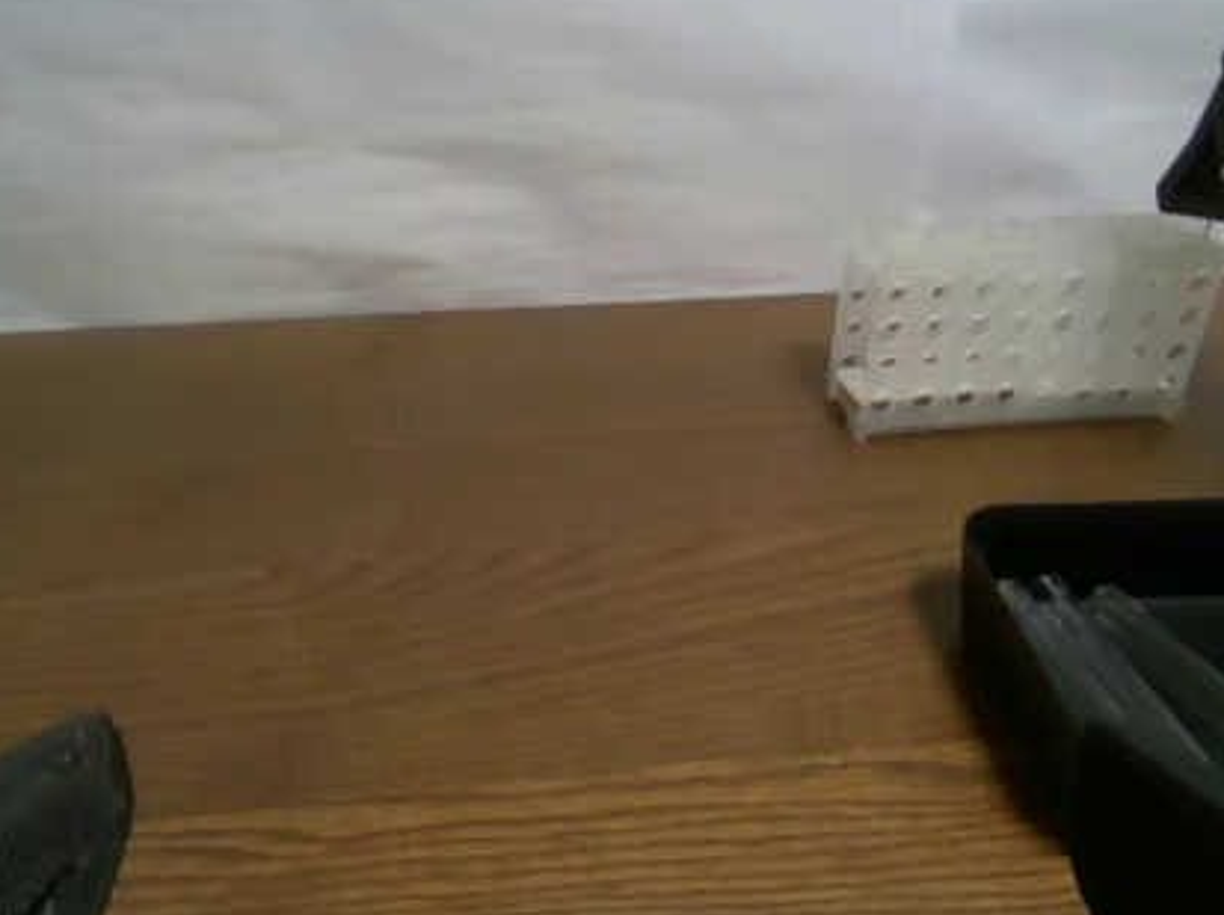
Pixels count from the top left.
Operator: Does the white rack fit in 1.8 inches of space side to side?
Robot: Nope
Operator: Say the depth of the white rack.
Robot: Somewhere near 18.4 inches.
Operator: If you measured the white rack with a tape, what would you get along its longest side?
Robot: 7.4 inches, roughly.
